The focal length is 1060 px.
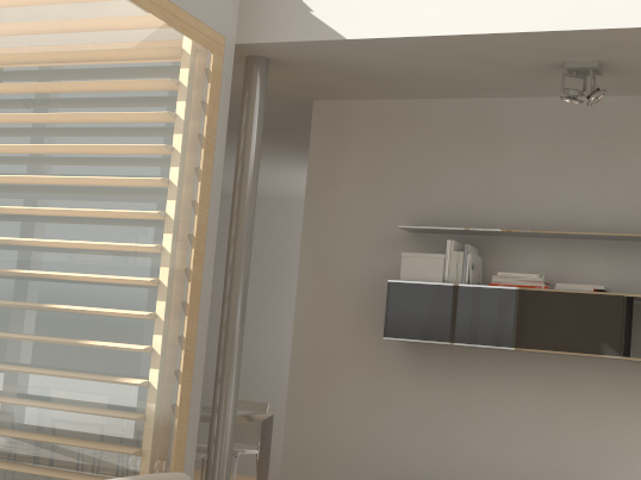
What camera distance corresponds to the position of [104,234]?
417 centimetres

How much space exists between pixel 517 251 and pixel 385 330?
0.81 meters

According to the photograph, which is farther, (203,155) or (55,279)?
(203,155)

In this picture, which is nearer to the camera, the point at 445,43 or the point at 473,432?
the point at 445,43

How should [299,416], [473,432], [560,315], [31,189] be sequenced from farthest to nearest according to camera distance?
[299,416]
[473,432]
[560,315]
[31,189]

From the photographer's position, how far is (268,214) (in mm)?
10423

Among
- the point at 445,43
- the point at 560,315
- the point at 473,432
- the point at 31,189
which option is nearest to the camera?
the point at 31,189

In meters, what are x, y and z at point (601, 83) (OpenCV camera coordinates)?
(1.39, -0.77, 5.30)

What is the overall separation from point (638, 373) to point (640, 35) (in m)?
1.73

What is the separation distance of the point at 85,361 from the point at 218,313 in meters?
6.41

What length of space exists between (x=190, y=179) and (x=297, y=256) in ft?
18.0

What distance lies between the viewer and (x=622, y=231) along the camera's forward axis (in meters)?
5.40

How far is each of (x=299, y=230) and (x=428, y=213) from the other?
454 centimetres

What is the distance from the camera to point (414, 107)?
5.91 metres

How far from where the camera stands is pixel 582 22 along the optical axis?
4496mm

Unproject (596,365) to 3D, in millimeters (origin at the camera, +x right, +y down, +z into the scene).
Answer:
(1391, 632, 5356)

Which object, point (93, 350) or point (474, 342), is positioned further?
point (474, 342)

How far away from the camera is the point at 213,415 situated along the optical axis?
5.13 m

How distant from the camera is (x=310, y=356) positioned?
5.96 meters

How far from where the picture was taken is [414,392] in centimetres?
570

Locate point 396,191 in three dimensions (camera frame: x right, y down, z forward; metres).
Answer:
(0.42, -0.27, 5.89)

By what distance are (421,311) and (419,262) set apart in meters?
0.26

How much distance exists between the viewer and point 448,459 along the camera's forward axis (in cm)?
558
